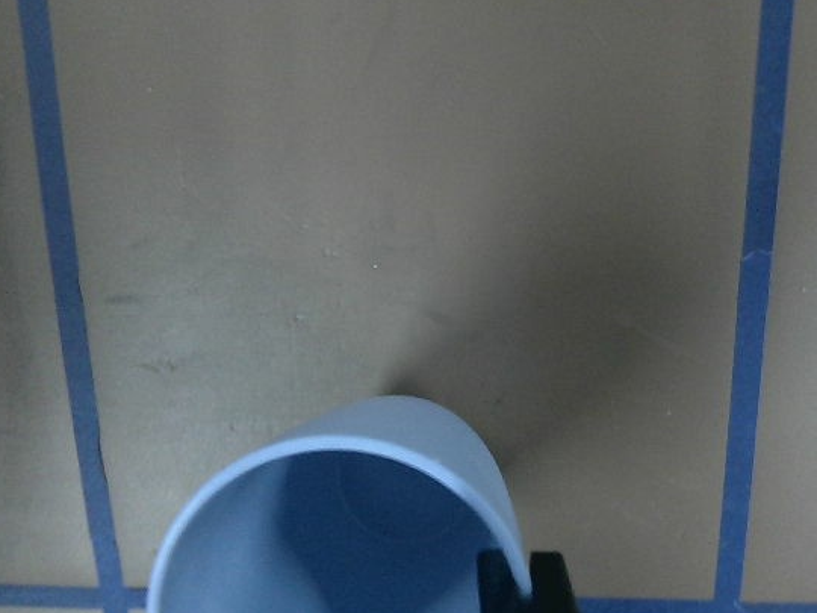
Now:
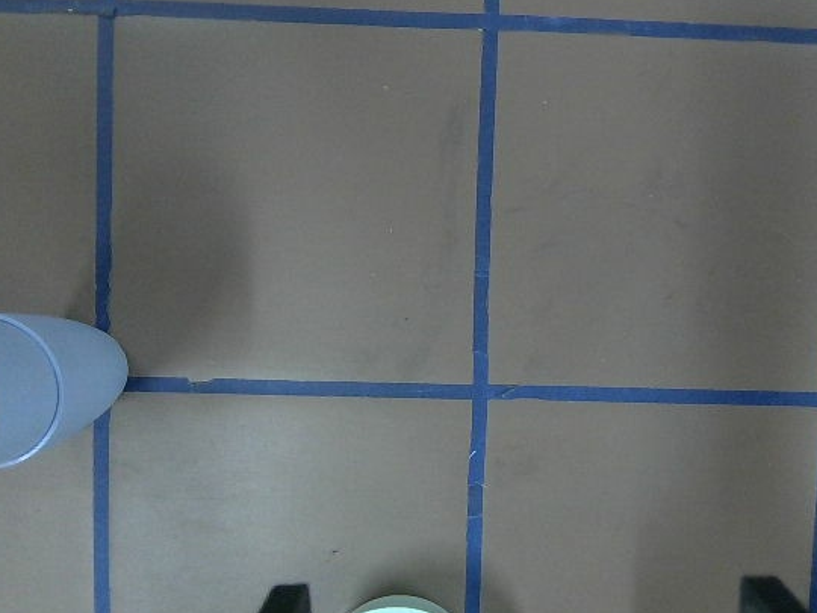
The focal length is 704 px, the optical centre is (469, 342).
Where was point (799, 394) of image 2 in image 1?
[671, 602]
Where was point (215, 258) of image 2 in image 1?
out of view
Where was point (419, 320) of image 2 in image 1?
out of view
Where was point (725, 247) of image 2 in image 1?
[522, 357]
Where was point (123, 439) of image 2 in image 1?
out of view
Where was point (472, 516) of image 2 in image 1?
out of view
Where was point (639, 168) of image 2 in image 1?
[346, 213]
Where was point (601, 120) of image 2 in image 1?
[264, 120]
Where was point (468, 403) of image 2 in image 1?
out of view
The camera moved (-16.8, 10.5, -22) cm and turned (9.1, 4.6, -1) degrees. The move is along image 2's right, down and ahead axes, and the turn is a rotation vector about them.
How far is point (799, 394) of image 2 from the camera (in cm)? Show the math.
In image 1: (671, 602)
Lens distortion: small
With the camera's turn undone = (671, 602) rotated by (-9.1, -4.6, 1) degrees = (618, 735)
Shift in y = 735 − 394 = 341 px
Pixels from centre = 735 − 342 = 393 px
Depth = (focal length × move down − pixels from centre × move ahead) ÷ shift = (704 × 10.5 − 393 × (-22)) ÷ 341 = (7392 − (-8646)) ÷ 341 = 16038 ÷ 341 = 47.0 cm
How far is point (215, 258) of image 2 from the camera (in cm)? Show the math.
In image 1: out of view, so can't triangulate
Depth by eye ≈ 44.8 cm
